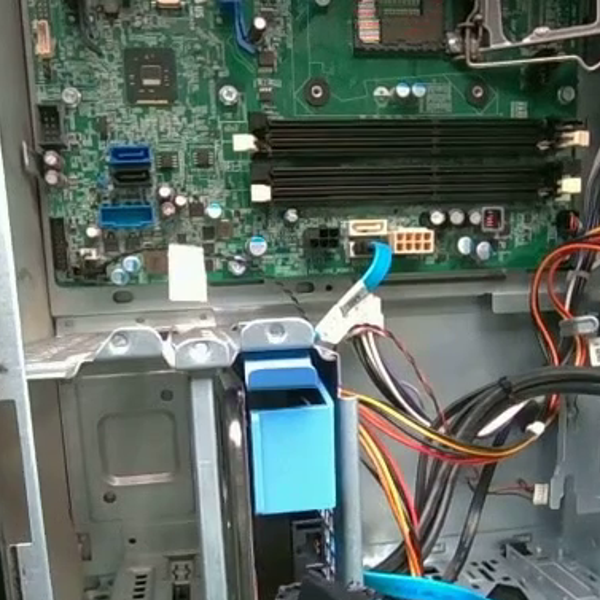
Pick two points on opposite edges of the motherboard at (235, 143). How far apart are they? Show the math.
True span: about 23.8 cm
Endpoints: (37, 143), (583, 143)
Span in the image = 583 - 37 = 546 px
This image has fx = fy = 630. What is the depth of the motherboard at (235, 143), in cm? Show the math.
Distance = focal length * true span / span in the image = 630 * 23.8 / 546 = 27.5 cm
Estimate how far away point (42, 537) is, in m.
0.140
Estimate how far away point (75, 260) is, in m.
0.276
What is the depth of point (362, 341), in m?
0.294
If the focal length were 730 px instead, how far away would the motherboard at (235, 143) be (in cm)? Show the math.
Distance = focal length * true span / span in the image = 730 * 23.8 / 546 = 31.8 cm
